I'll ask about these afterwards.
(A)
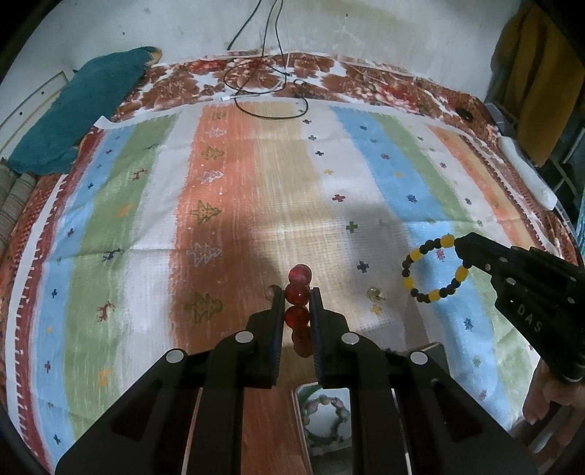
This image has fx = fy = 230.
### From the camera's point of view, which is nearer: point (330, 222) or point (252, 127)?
Point (330, 222)

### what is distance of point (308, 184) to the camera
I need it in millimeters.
334 millimetres

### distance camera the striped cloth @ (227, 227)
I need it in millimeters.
276 millimetres

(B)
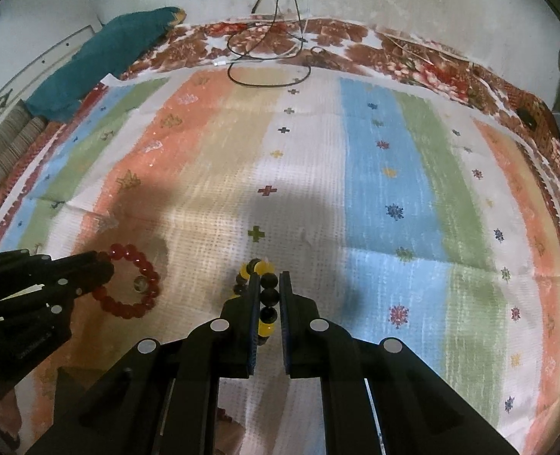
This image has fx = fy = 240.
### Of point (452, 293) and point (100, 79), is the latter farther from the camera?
Yes

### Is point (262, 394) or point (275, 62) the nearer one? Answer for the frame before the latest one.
Point (262, 394)

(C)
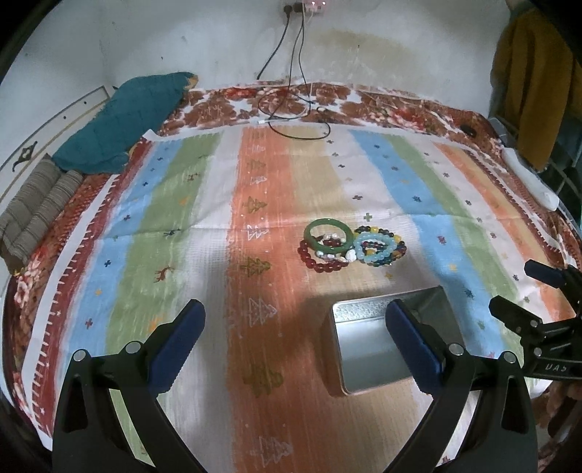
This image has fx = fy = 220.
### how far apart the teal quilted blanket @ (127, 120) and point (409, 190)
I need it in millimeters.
843 millimetres

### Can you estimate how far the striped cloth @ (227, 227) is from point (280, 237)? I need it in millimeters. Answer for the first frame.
70 millimetres

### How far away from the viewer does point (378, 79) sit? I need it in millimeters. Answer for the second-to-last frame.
420 millimetres

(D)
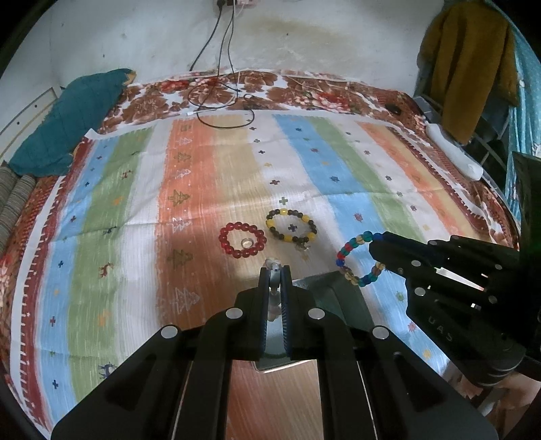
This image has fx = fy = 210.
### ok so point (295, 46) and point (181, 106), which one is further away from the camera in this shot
Point (295, 46)

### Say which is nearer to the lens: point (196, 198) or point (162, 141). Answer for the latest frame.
Point (196, 198)

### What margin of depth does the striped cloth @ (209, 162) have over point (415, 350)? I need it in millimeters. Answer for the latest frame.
209 millimetres

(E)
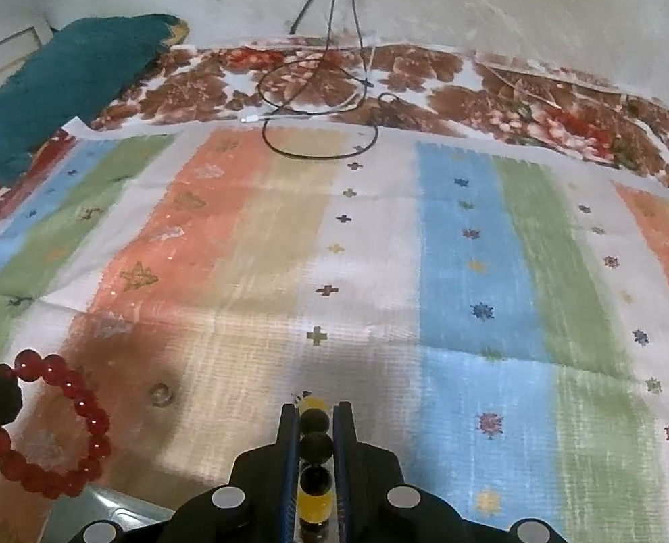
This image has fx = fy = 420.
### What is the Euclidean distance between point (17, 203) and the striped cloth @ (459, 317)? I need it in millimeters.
650 millimetres

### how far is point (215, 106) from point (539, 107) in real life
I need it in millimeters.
619 millimetres

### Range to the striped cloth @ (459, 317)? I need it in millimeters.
352 millimetres

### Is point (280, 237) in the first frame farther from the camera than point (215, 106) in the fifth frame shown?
No

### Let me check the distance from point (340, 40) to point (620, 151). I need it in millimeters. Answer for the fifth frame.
640 millimetres

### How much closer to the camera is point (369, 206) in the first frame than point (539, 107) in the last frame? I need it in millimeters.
383 millimetres

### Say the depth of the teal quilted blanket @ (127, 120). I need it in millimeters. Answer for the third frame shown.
497 millimetres

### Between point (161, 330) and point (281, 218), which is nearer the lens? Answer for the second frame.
Point (161, 330)

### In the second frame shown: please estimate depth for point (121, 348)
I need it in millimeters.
162 millimetres

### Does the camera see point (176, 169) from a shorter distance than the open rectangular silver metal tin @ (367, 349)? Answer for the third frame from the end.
No

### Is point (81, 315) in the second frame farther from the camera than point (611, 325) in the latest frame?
No

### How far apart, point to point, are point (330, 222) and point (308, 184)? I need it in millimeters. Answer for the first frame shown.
77 millimetres

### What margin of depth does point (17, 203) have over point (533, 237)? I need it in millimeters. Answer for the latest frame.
69 millimetres

